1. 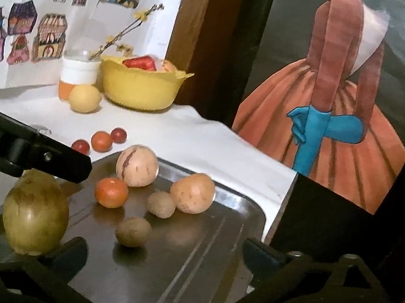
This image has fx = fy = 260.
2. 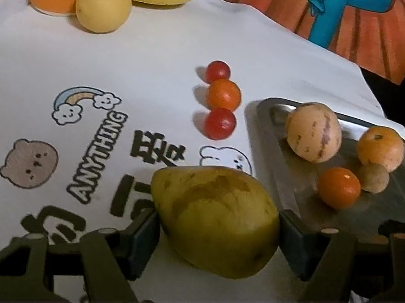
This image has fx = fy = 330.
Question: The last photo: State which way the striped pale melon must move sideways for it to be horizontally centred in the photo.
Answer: Left

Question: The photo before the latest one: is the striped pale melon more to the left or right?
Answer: Left

